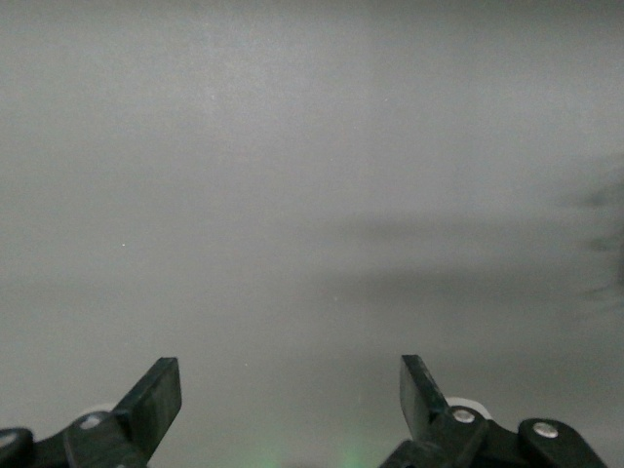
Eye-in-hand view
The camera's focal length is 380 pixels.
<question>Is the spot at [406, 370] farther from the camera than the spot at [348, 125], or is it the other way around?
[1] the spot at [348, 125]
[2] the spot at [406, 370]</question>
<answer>1</answer>
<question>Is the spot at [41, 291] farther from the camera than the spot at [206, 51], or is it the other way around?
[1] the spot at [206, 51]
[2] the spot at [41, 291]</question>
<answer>2</answer>
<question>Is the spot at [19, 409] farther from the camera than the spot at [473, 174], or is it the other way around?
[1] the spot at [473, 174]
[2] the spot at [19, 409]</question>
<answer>2</answer>
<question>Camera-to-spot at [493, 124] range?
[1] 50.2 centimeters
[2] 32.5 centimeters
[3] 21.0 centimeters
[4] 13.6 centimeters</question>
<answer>1</answer>
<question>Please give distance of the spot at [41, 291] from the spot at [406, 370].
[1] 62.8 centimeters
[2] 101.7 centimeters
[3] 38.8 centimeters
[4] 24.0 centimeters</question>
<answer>1</answer>
